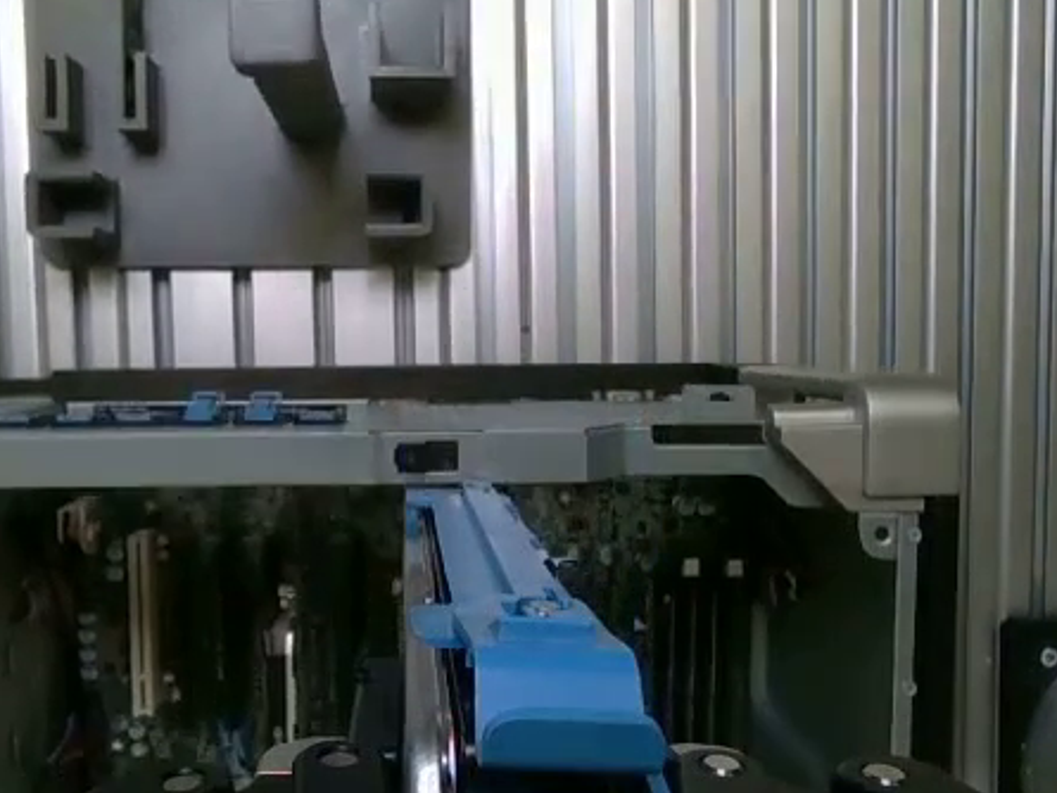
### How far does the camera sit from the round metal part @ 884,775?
roughly 9.9 centimetres

